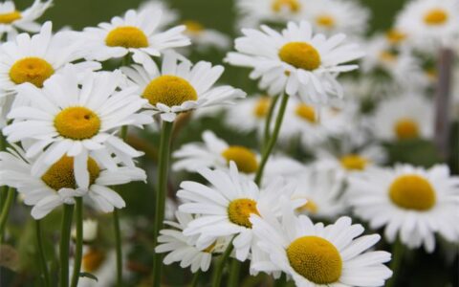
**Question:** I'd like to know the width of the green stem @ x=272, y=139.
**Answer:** I'd estimate 0.3 cm.

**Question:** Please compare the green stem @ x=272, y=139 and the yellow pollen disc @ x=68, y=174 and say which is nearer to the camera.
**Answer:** That's the yellow pollen disc.

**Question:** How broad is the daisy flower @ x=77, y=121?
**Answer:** Something like 4.8 cm.

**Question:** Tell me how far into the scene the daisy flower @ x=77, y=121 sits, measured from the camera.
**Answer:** Somewhere near 36.1 cm.

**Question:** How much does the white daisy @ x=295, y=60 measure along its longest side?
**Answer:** I make the white daisy @ x=295, y=60 about 5.1 cm.

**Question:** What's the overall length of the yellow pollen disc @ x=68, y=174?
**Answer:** Looks like 1.9 cm.

